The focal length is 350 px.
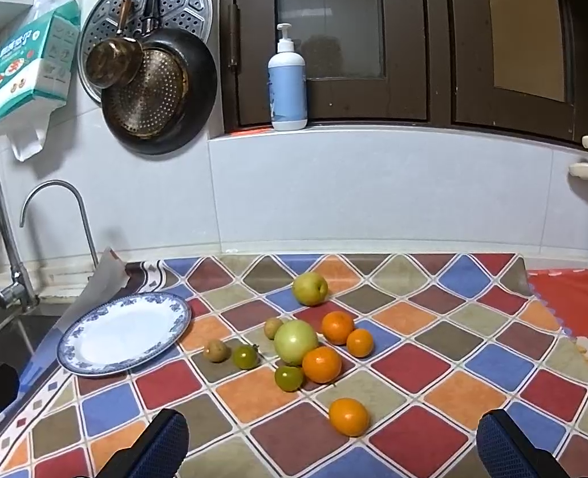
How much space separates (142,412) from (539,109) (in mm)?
771

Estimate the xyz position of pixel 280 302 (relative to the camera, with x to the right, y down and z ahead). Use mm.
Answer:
(-21, 93, 519)

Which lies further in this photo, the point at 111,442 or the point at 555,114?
the point at 555,114

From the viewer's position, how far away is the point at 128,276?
636mm

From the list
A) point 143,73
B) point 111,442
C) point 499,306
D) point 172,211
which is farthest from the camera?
point 172,211

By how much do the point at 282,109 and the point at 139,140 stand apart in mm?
245

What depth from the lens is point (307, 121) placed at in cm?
56.7

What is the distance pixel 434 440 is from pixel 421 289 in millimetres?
295

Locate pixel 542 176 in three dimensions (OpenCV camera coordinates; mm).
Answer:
(414, -129, 490)

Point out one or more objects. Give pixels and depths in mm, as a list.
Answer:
- chequered tablecloth [419, 371]: 342 mm
- lone orange [349, 416]: 266 mm
- large green apple [296, 342]: 359 mm
- yellow-green pear [309, 288]: 484 mm

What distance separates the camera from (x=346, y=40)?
1.808 ft

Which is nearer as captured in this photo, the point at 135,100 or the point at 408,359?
the point at 408,359

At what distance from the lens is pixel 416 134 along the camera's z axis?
0.513 meters

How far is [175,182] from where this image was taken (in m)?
0.599

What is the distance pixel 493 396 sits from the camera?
28.7cm

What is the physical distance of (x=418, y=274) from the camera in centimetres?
53.3

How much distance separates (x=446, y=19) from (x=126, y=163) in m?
0.624

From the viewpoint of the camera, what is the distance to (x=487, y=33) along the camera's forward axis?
0.485 m
